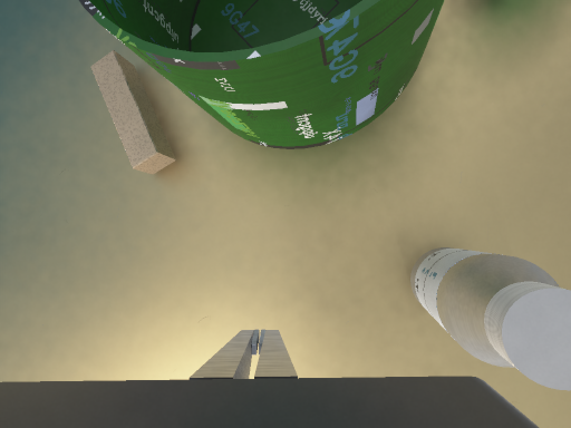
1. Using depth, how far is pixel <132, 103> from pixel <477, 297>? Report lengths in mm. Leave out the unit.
257
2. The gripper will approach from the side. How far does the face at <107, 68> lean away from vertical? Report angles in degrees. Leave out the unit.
90
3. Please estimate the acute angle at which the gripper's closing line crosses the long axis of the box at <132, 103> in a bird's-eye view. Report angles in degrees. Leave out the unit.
63
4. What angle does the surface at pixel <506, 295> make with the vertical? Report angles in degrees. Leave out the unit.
1
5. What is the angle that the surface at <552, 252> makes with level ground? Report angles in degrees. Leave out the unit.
0
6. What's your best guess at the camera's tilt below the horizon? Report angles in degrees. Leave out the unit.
76
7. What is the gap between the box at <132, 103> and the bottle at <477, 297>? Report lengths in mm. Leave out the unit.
201
